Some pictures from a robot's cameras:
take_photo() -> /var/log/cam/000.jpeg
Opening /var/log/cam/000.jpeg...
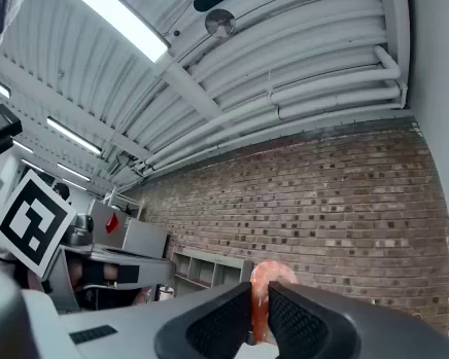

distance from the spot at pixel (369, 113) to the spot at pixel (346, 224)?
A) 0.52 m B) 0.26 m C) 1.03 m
C
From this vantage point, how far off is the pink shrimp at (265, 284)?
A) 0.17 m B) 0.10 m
B
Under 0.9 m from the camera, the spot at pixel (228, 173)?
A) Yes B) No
B
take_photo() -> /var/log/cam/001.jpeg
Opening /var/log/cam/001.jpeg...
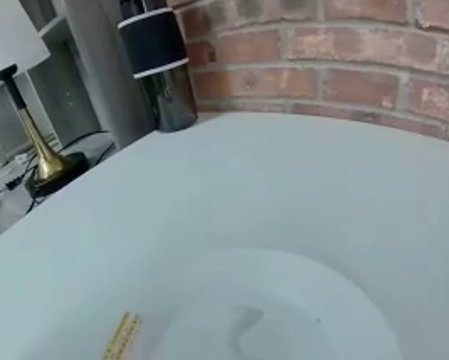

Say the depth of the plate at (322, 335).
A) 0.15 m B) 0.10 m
B
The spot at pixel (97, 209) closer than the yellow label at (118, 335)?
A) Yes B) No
B
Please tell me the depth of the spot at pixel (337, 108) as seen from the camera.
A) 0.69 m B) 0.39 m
B
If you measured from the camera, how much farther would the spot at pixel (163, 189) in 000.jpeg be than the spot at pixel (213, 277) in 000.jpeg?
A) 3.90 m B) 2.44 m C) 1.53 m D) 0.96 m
C
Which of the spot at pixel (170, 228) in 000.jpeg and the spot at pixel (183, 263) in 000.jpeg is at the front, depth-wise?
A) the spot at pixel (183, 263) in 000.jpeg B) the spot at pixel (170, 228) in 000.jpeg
A
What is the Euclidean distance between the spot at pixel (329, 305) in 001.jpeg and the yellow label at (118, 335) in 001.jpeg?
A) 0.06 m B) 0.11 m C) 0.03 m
B
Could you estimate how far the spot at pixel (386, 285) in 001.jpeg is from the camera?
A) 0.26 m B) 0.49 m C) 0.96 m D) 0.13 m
D
